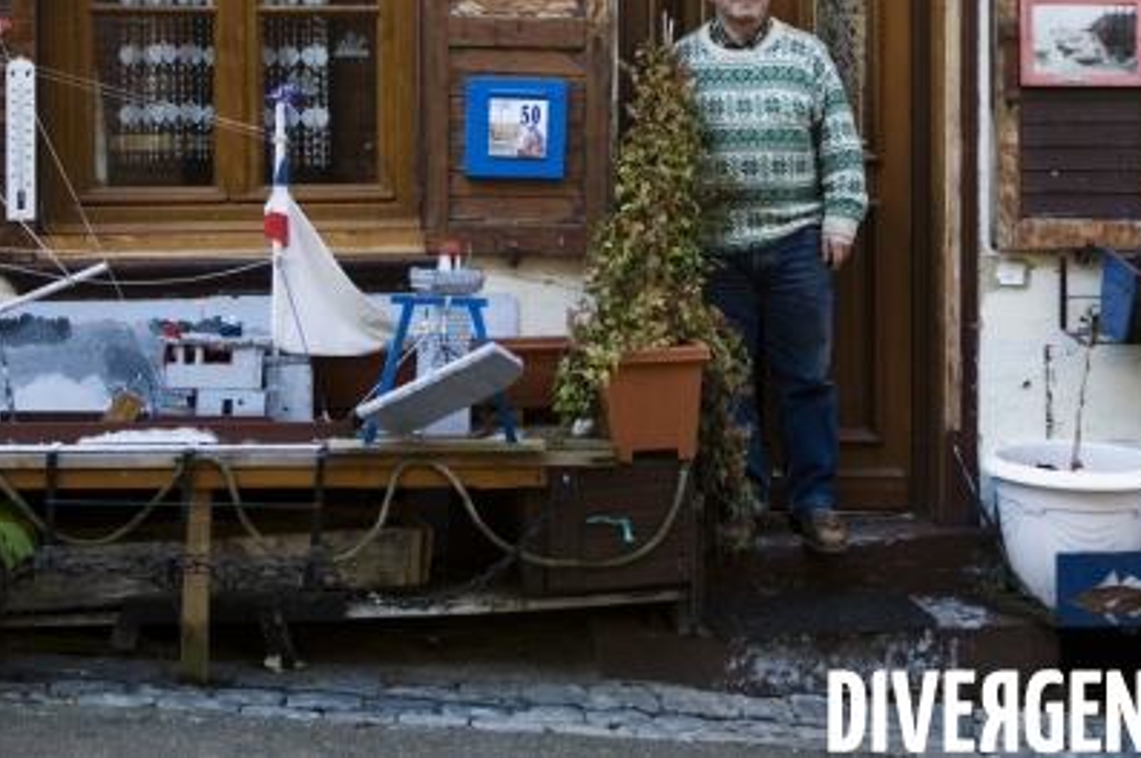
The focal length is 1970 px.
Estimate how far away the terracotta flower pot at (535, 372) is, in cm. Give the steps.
Endpoints: (492, 341), (569, 341)
Real span ≈ 23.2 cm
Apparent span = 569 - 492 = 77 px
Depth = focal length × real span / apparent span = 1970 × 23.2 / 77 = 593.6 cm
